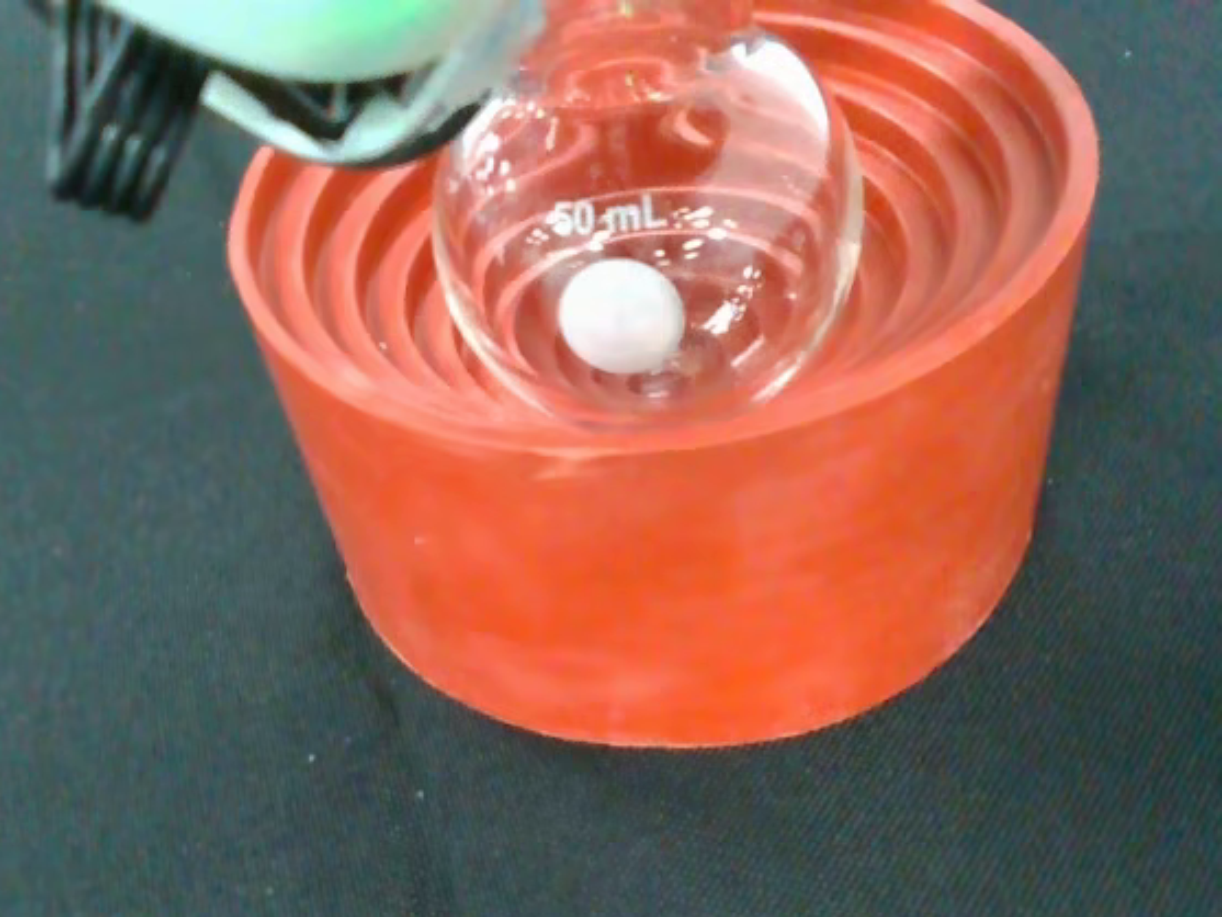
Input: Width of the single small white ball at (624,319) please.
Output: 1.3cm
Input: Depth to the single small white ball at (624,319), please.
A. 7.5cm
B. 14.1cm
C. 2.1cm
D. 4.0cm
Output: B. 14.1cm
